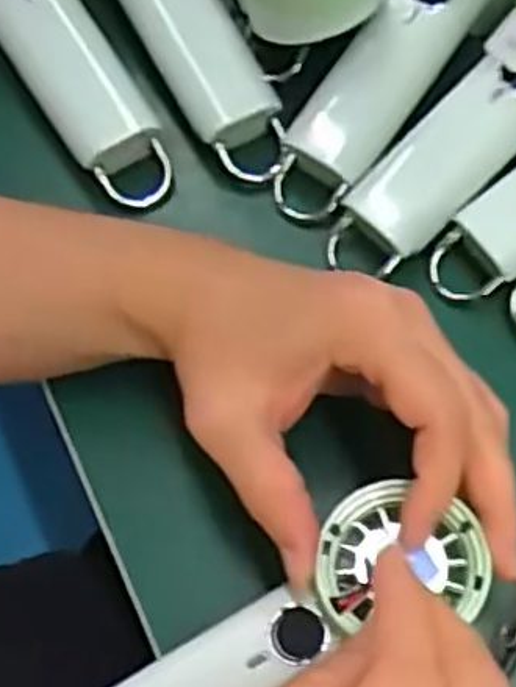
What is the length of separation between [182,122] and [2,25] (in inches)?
3.56

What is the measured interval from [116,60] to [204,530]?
0.223m

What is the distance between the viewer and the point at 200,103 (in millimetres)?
454

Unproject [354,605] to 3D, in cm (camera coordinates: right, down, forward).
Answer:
(3.4, 9.4, 32.2)

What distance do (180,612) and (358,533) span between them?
0.397 ft

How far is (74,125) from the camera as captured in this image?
457mm

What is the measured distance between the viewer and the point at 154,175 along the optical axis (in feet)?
1.503

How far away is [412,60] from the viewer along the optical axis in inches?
17.77

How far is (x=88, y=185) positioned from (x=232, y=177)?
0.222ft

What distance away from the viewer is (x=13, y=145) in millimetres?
511

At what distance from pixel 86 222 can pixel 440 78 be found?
18.0 centimetres

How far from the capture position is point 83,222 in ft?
1.308

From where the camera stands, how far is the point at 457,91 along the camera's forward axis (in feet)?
1.432

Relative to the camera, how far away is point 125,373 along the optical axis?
402 mm

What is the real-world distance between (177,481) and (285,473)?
3.93 inches

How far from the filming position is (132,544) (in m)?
0.420

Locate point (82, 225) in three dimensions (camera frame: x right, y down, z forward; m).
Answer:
(-0.069, -0.045, 0.397)

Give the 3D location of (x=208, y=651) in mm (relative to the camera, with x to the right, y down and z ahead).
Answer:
(-18, 112, 330)
